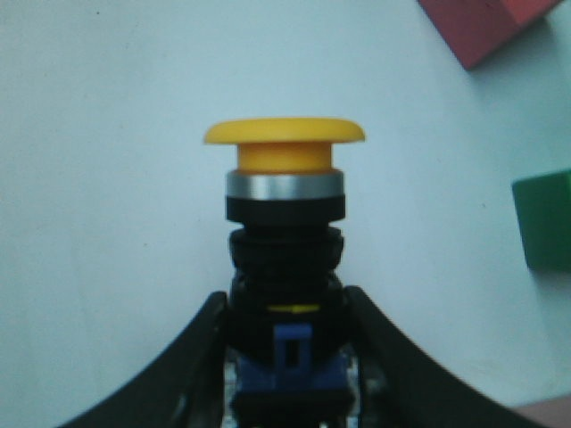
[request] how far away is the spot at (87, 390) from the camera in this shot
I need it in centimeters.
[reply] 24.3
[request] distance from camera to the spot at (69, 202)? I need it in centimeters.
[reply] 24.9
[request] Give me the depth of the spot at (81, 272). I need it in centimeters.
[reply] 24.7
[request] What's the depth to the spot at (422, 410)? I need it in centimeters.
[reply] 6.3
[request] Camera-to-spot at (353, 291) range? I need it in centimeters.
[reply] 10.9
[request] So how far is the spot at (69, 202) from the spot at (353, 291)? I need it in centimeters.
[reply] 19.8
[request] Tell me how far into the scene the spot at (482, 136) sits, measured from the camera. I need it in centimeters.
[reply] 26.3
